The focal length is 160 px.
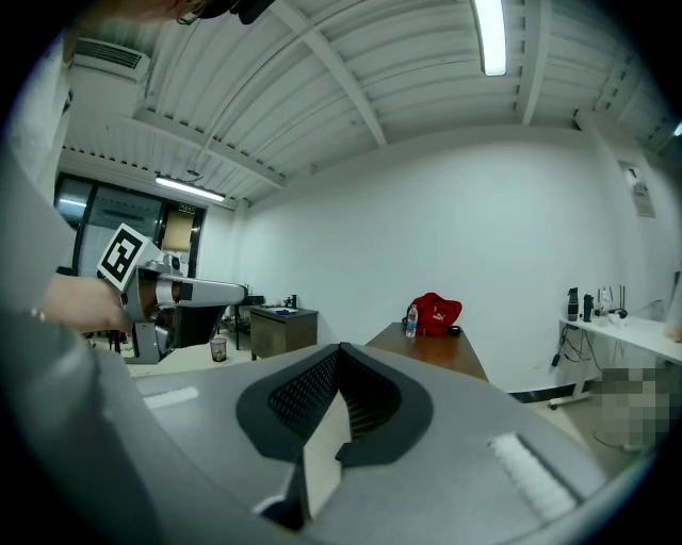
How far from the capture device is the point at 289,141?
1.73m

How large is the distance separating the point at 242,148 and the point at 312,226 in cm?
155.2

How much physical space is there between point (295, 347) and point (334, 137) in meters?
2.51

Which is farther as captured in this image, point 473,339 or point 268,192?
point 268,192

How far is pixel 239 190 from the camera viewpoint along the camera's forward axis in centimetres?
277.7

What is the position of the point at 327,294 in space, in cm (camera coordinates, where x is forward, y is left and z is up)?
(180.5, 16.0, -30.4)

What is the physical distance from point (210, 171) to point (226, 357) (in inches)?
118.14

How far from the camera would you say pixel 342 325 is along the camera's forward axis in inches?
65.39

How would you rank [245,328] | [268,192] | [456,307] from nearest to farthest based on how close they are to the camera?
1. [456,307]
2. [245,328]
3. [268,192]

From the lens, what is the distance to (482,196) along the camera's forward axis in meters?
1.07

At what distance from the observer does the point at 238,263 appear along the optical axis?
3.05 metres

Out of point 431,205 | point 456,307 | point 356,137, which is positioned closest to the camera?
point 456,307

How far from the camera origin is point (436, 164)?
1.30 m

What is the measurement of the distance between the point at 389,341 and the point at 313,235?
5.028 feet

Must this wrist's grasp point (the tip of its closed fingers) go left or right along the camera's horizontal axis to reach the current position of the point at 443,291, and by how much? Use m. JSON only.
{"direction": "right", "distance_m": 0.847}

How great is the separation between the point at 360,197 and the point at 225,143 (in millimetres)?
2019

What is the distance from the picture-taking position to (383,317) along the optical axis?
4.745 feet

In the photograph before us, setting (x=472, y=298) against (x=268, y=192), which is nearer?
(x=472, y=298)

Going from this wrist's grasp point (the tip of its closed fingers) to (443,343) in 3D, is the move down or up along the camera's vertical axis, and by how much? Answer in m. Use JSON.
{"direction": "down", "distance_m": 0.394}

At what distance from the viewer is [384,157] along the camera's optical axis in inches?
63.33

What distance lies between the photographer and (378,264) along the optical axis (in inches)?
60.17

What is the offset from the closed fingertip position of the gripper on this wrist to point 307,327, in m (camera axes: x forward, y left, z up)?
(1.602, 0.375, -0.612)

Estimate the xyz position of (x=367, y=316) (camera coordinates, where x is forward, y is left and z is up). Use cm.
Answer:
(152.8, -24.7, -48.1)

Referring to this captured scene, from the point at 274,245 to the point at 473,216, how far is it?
2567mm

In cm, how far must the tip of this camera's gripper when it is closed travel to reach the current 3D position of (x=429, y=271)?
139.0

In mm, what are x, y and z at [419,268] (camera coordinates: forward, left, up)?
(1324, -674, -11)

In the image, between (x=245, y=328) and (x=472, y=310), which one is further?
(x=245, y=328)
